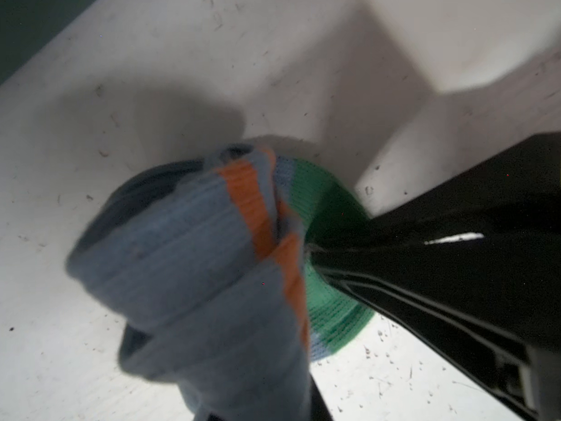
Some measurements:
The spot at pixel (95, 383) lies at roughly 15 cm from the camera.
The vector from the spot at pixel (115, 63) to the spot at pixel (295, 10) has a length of 7 cm.
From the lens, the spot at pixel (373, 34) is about 11 cm away.
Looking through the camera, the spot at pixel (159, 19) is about 10 cm away.
